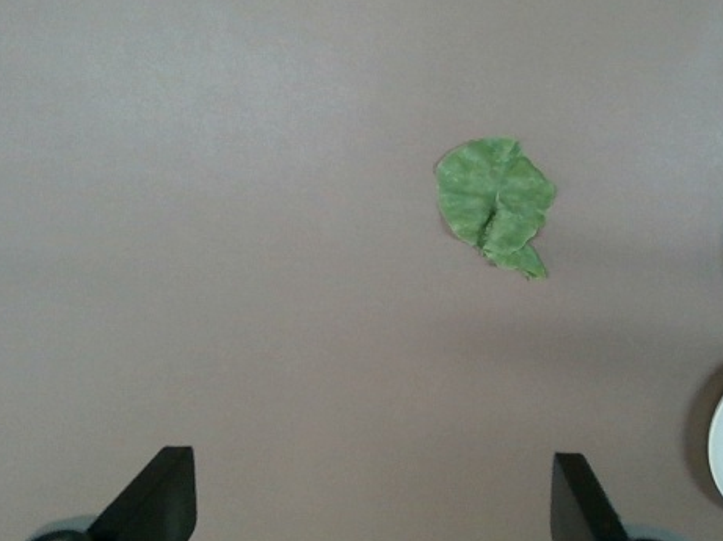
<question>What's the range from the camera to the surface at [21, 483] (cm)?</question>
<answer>67.2</answer>
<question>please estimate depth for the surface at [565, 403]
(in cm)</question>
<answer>61.1</answer>
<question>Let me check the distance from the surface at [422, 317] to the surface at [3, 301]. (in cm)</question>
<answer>41.9</answer>
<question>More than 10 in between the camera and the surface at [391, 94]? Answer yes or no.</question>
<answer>yes</answer>
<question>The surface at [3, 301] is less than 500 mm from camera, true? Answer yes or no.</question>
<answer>no</answer>
